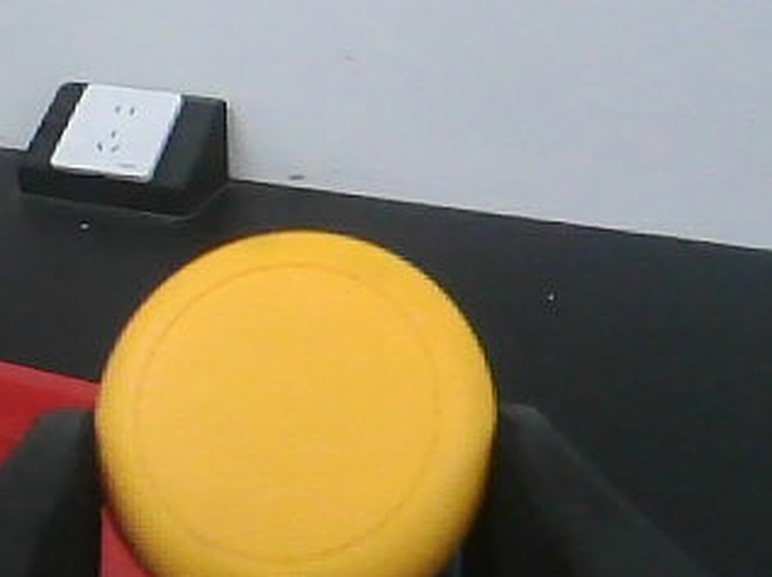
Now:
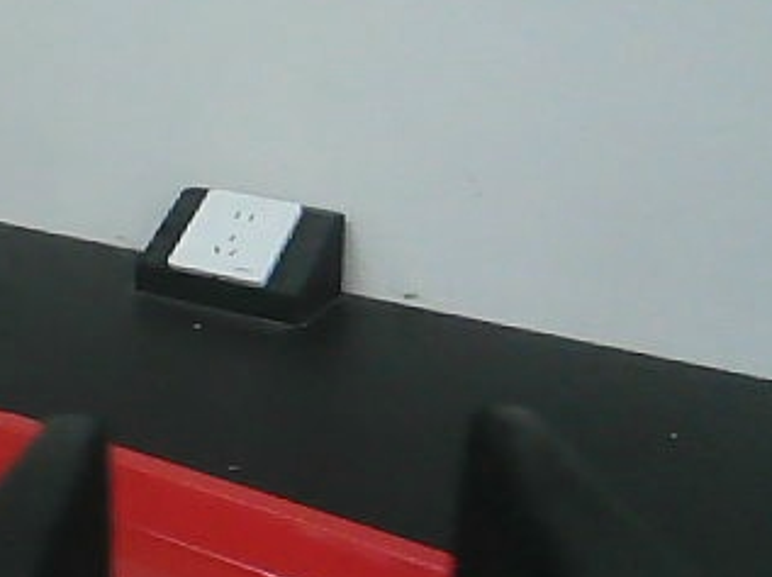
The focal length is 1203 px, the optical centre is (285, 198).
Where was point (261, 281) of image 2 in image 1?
[146, 175]
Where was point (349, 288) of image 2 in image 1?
[236, 174]
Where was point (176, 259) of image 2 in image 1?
[58, 159]
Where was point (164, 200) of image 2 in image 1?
[42, 98]
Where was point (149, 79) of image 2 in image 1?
out of view
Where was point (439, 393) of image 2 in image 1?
hidden
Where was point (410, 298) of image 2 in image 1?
[296, 179]
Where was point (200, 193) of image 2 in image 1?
[79, 88]
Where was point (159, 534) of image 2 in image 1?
hidden
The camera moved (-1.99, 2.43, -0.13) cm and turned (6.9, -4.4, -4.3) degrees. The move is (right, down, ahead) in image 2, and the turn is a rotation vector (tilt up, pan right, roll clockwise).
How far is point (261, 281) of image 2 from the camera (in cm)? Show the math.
Same point in image 1: (146, 175)
Lens distortion: small
Without the rotation = (146, 175) rotated by (-6.9, 4.4, 4.3) degrees = (235, 313)
Parallax in y = 313 - 281 = 32 px
Pixels from centre = 313 - 198 = 115 px
Depth = (focal length × move down - pixels from centre × move ahead) / parallax = (1203 × 2.43 - 115 × (-0.13)) / 32 = (2923.29 - (-14.95)) / 32 = 2938.24 / 32 = 91.8 cm
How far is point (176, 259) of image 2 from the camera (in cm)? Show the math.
Same point in image 1: (58, 159)
Lens distortion: small
Without the rotation = (58, 159) rotated by (-6.9, 4.4, 4.3) degrees = (150, 290)
Parallax in y = 290 - 259 = 31 px
Pixels from centre = 290 - 198 = 92 px
Depth = (focal length × move down - pixels from centre × move ahead) / parallax = (1203 × 2.43 - 92 × (-0.13)) / 31 = (2923.29 - (-11.96)) / 31 = 2935.25 / 31 = 94.7 cm
